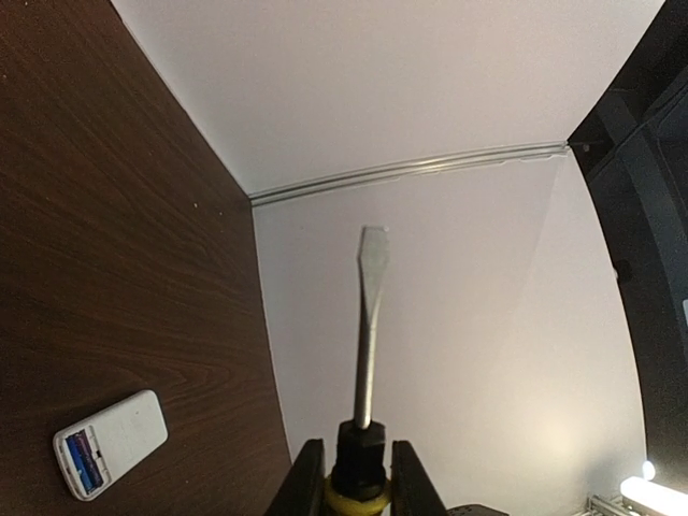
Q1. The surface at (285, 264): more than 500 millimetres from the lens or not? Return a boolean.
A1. true

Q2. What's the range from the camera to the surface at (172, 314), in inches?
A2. The distance from the camera to the surface at (172, 314) is 15.8 inches.

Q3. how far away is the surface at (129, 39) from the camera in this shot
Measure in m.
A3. In this image, the depth of the surface at (129, 39) is roughly 0.350 metres.

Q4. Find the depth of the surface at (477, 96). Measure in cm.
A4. The surface at (477, 96) lies at roughly 69.9 centimetres from the camera.

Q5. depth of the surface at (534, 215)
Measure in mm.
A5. The surface at (534, 215) appears at a camera distance of 914 millimetres.

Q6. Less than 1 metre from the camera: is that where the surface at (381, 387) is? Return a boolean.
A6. true

